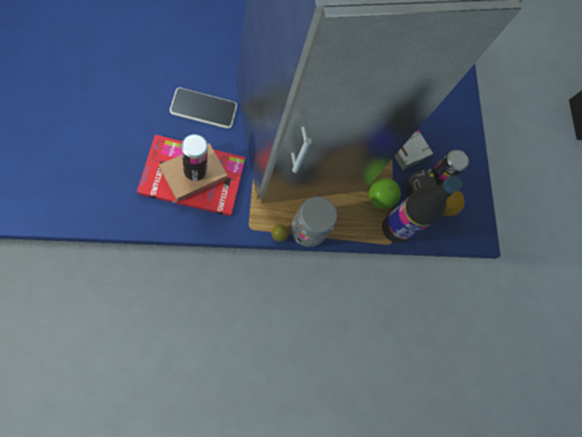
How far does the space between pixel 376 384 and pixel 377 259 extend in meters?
0.488

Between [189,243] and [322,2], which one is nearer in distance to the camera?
[322,2]

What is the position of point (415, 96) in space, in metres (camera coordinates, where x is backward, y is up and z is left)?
(-0.816, 0.197, -0.200)

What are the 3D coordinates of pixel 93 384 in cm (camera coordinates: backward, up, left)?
(-174.3, -57.3, 68.2)

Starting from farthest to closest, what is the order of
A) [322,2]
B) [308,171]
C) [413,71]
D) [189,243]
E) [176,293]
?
[176,293]
[189,243]
[308,171]
[413,71]
[322,2]

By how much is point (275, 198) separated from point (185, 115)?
1.001ft

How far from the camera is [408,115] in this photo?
0.880 metres

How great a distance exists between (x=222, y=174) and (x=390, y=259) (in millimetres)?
1103

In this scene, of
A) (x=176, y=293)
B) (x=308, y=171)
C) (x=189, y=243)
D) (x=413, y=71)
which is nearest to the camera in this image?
(x=413, y=71)

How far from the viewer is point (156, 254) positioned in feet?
6.287

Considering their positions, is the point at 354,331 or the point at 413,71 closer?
the point at 413,71

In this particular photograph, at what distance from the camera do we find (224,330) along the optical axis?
73.77 inches

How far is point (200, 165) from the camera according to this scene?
106.8cm

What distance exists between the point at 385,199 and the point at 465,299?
1079 mm

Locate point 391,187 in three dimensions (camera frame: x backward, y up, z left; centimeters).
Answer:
(-118.2, 7.3, -23.5)

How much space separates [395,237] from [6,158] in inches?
35.48

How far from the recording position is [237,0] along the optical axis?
4.478 ft

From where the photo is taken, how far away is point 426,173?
1.203 meters

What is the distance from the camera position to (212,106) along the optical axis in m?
1.246

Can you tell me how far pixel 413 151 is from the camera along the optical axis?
1.280m

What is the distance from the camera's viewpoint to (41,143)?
3.783 ft

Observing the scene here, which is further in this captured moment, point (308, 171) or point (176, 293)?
point (176, 293)

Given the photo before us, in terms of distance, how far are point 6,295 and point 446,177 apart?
1.533 metres
